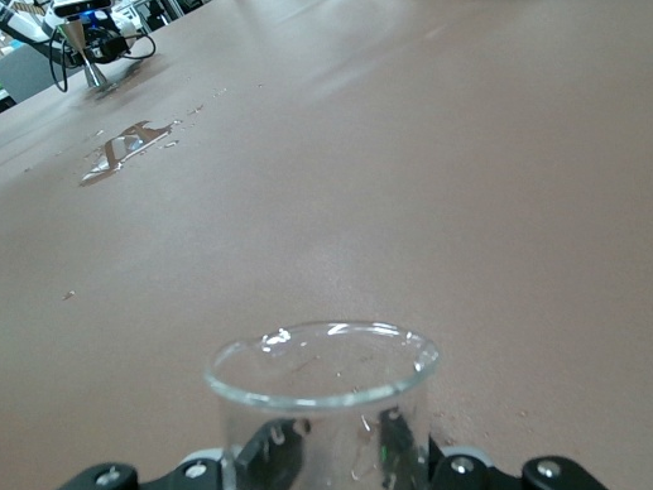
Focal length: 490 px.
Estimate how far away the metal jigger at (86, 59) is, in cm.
94.6
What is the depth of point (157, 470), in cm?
19.3
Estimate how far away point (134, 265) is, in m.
0.339
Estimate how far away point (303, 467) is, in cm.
11.2
